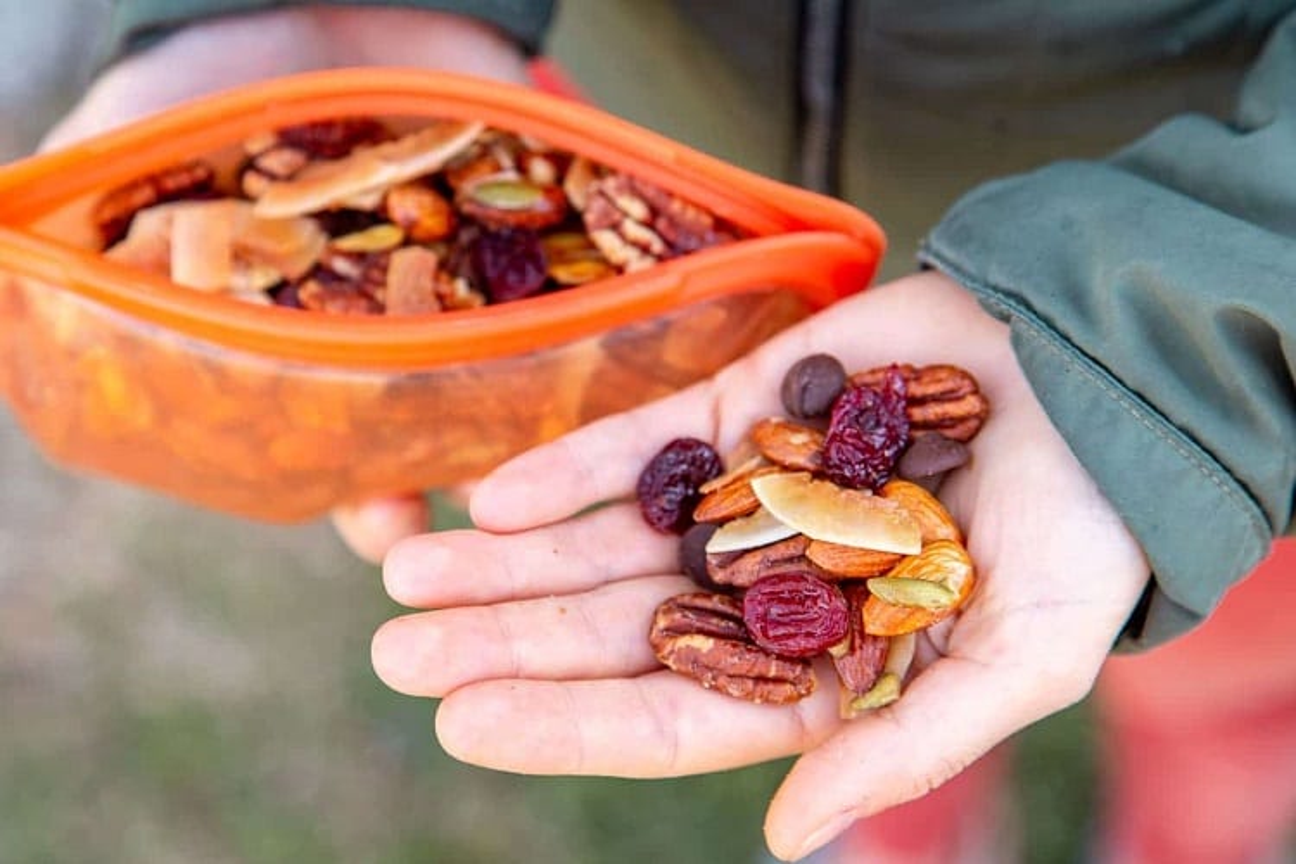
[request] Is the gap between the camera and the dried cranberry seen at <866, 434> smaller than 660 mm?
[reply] yes
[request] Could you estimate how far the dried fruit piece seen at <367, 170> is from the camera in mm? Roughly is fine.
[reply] 535 mm
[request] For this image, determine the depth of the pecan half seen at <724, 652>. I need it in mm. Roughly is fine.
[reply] 454 mm
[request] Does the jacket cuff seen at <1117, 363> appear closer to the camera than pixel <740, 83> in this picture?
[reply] yes
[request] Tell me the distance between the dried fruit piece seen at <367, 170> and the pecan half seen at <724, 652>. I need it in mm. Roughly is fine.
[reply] 164 mm
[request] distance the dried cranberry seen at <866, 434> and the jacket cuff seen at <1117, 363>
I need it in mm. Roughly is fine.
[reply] 63 mm
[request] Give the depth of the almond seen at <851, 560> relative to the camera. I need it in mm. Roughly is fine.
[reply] 469 mm
